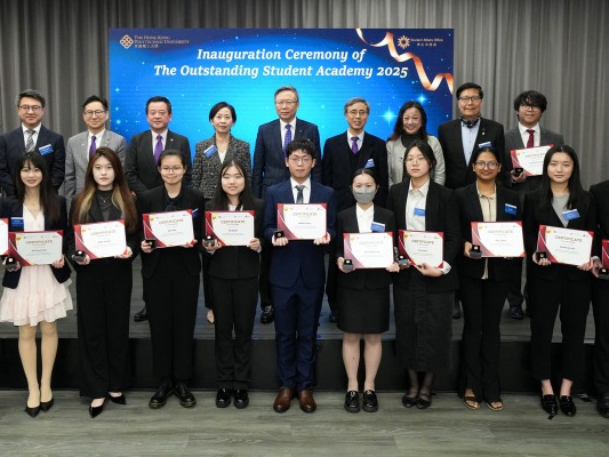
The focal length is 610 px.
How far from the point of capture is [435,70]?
7187mm

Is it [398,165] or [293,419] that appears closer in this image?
[293,419]

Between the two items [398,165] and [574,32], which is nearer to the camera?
[398,165]

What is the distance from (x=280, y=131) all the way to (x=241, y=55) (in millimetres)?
3485

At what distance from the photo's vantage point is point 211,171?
13.2 ft

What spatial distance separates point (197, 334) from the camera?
3872mm

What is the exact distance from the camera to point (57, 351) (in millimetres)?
3688

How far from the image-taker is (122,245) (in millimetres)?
3203

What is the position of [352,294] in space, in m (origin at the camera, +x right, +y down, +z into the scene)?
(0.26, 0.36, 3.36)

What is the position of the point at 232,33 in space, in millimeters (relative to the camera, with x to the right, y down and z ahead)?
(-854, -2308, 7208)

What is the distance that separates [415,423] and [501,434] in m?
0.44

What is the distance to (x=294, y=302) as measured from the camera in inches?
134

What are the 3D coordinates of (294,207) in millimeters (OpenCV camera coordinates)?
(-55, -112, 3230)

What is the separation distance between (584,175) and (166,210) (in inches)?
272

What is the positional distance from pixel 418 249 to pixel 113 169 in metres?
1.70

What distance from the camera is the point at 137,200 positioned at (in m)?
3.42

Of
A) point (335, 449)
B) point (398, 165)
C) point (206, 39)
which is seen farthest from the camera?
point (206, 39)

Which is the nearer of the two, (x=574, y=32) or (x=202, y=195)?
(x=202, y=195)

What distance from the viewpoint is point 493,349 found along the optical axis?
11.4ft

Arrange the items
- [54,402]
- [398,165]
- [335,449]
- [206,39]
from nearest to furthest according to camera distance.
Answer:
1. [335,449]
2. [54,402]
3. [398,165]
4. [206,39]

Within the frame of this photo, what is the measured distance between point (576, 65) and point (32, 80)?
7344mm

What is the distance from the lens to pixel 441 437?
3.14 meters

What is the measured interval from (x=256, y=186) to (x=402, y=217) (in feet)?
3.75
